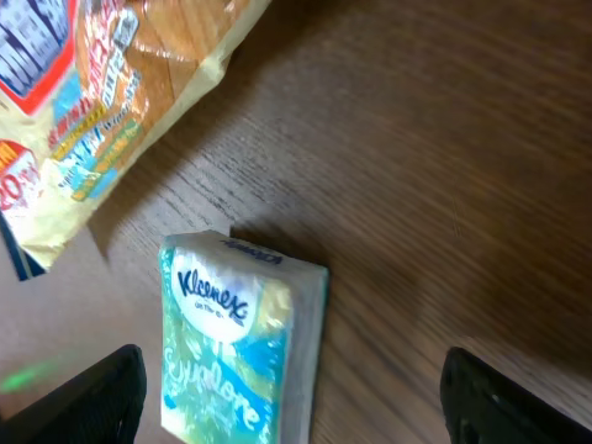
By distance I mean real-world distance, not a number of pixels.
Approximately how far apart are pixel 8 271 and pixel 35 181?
0.16 metres

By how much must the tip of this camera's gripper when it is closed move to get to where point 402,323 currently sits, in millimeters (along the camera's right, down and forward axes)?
(33, -4, 24)

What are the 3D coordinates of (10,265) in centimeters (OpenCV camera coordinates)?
(-20.3, 3.1, 28.0)

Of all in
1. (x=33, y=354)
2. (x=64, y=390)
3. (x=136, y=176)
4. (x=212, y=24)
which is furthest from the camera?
(x=33, y=354)

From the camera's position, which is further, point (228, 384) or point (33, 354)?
point (33, 354)

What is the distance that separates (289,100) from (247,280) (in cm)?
5.9

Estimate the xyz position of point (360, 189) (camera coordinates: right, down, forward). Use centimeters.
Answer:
(1.9, -1.0, 12.0)

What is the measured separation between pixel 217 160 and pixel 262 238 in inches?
1.36

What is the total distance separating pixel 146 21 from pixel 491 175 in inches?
4.16

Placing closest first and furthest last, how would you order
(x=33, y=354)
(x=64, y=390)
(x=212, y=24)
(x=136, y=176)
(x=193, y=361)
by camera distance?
1. (x=64, y=390)
2. (x=212, y=24)
3. (x=193, y=361)
4. (x=136, y=176)
5. (x=33, y=354)

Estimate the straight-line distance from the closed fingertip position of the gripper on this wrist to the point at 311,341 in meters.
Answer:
0.03

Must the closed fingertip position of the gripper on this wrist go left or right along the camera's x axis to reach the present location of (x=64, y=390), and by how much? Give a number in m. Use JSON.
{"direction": "left", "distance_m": 0.039}

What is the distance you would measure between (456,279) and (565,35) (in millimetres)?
62

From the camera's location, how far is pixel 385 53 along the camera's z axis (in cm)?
11.0

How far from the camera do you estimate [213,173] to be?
15.3cm

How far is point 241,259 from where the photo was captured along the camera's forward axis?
0.411 ft

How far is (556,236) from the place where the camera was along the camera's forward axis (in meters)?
0.09

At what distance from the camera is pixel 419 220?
0.366 feet

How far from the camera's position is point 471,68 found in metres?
0.10

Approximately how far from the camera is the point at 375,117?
114mm

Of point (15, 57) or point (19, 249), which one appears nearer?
point (15, 57)

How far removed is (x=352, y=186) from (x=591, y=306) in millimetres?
66

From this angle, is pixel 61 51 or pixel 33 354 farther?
pixel 33 354

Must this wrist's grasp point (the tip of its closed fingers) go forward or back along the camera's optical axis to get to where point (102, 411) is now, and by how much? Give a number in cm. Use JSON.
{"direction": "back", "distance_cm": 2.0}

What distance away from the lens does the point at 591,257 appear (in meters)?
0.09

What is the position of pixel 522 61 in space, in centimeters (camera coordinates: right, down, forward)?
(5.2, -3.7, 9.2)

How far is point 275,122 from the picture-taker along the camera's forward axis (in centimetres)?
13.3
